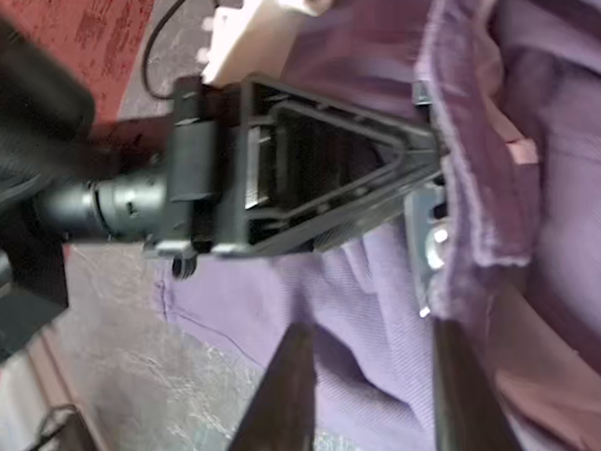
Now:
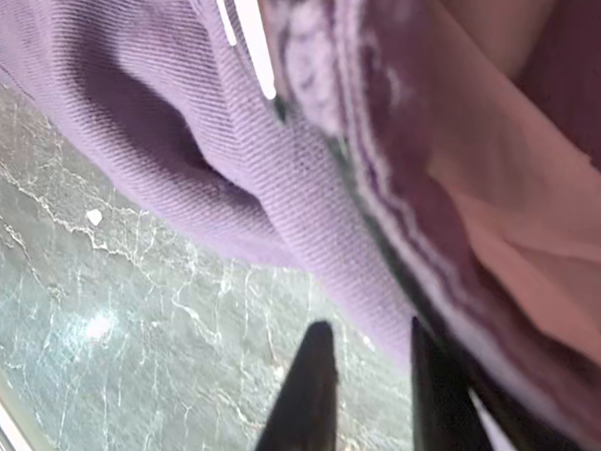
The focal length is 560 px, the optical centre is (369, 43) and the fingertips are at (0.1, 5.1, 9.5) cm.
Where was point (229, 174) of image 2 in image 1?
[380, 383]
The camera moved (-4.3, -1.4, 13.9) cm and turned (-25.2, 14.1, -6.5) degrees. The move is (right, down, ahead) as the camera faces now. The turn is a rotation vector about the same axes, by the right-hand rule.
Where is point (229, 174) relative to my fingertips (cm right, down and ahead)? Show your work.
Match in image 1: (380, 383)
Lens distortion: small, but non-square pixels can throw off triangulation
Depth by eye ≈ 14.7 cm
Right of the camera ≈ -3.7 cm
Down from the camera ≈ 3.2 cm
From the fingertips = (right, down, depth) - fingertips = (-3.7, 3.2, 14.7) - (0.1, 5.1, 9.5) = (-3.8, -1.9, 5.2) cm
Is that point where the fingertips would close? no
